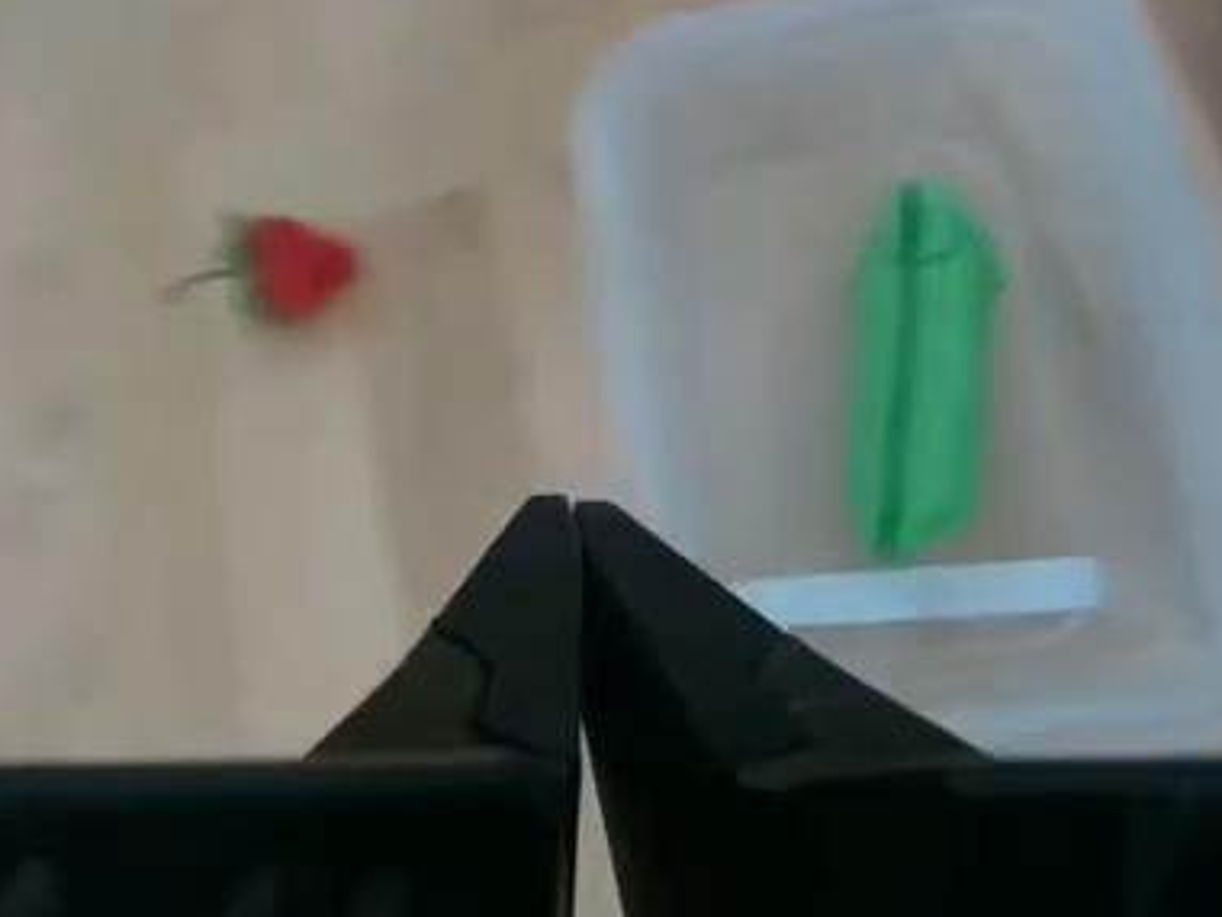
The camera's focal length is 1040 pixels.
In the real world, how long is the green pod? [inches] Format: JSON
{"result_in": 3.3}
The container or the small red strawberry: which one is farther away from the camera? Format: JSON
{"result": "small red strawberry"}
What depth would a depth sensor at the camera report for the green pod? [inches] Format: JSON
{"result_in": 9.2}
